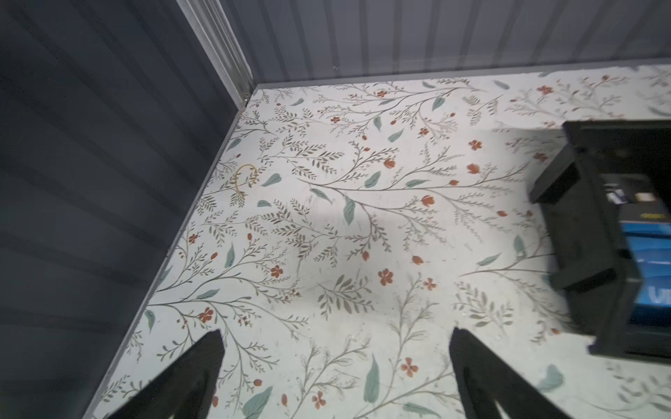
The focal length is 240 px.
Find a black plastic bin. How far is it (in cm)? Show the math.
Pixel: (588, 224)
Endpoints: (600, 121), (600, 354)
Size in pixels = 354 - 121 = 233 px
True size ≈ 18.0 cm
Distance from the camera = focal length · true size / size in pixels = 240 · 18.0 / 233 = 18.5 cm
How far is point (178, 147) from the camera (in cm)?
37.8
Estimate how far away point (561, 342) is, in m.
0.201
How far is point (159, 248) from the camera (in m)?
0.358
